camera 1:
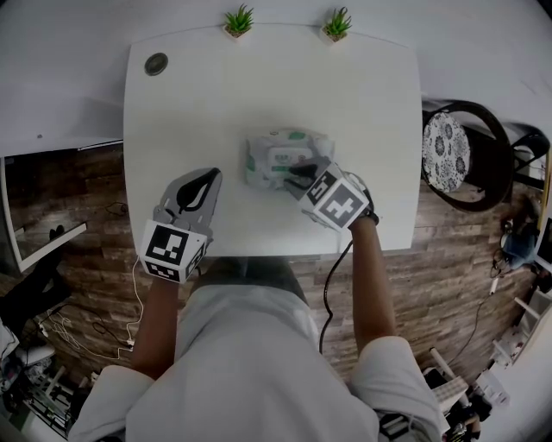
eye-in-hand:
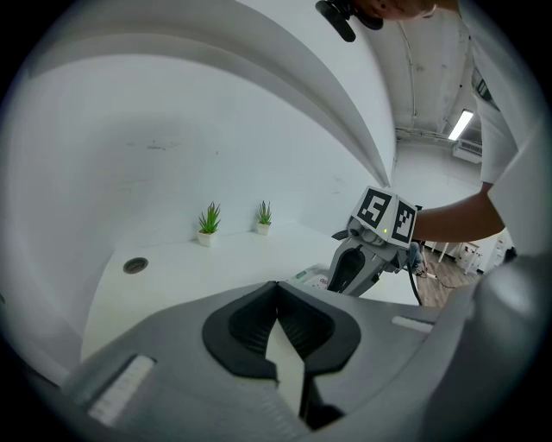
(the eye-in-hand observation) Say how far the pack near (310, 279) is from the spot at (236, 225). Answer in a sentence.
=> The vector from the pack near (310, 279) to the spot at (236, 225) has a length of 13.2 inches.
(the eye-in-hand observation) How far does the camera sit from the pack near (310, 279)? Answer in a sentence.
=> From the lens, the pack near (310, 279) is about 10.7 inches away.
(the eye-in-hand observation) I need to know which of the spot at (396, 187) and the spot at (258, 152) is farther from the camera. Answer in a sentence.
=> Out of the spot at (396, 187) and the spot at (258, 152), the one further from the camera is the spot at (396, 187).
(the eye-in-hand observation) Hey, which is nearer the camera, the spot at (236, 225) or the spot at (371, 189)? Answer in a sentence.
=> Of the spot at (236, 225) and the spot at (371, 189), nearest the camera position is the spot at (371, 189).
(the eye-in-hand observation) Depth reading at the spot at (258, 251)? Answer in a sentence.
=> Looking through the camera, the spot at (258, 251) is about 16.2 inches away.
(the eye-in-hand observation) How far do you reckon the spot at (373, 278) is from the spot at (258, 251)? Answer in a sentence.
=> The direct distance between the spot at (373, 278) and the spot at (258, 251) works out to 12.7 inches.
